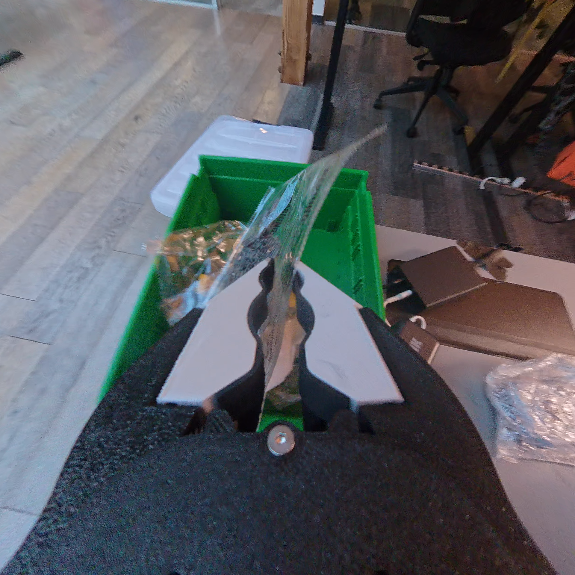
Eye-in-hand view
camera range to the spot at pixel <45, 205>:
122 centimetres
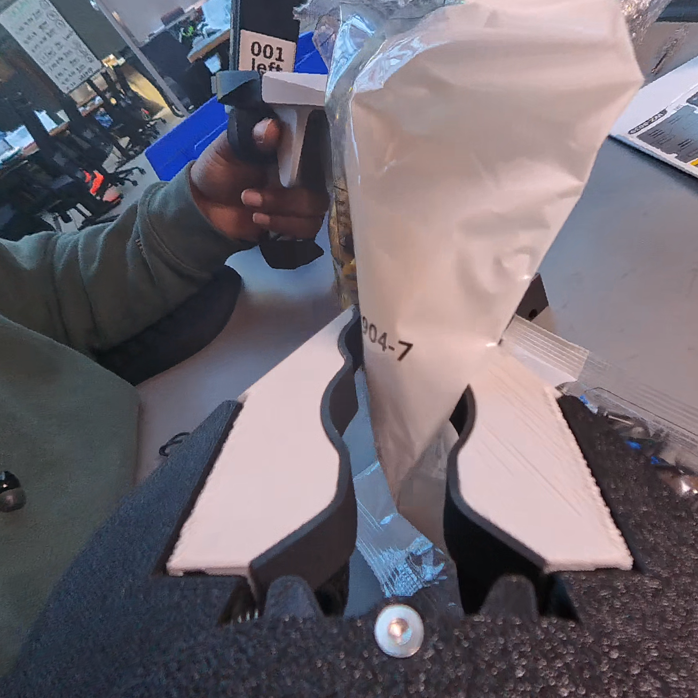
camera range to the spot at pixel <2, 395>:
31 centimetres
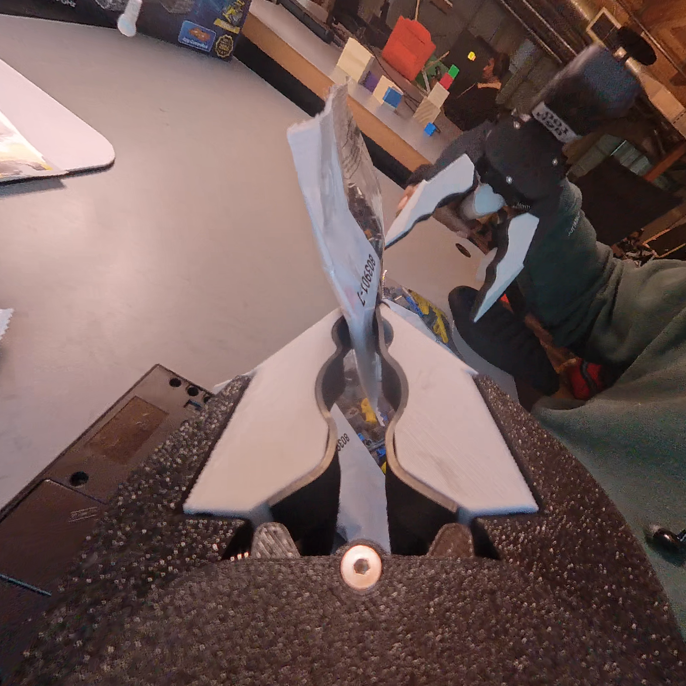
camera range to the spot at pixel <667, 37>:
443 centimetres
